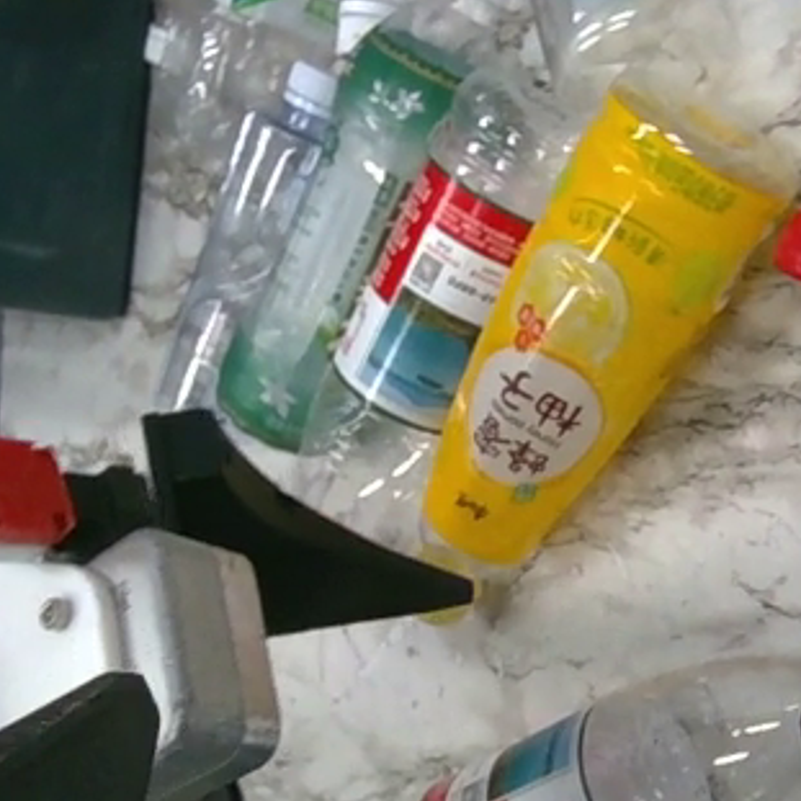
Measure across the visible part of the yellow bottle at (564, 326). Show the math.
Physical span ~ 6.2 cm
Edges: (505, 291), (664, 387)
Apparent span = sqrt((664 - 505)**2 + (387 - 291)**2) = 186 px
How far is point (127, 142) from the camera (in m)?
0.650
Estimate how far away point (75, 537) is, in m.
0.196
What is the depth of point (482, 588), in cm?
46.7
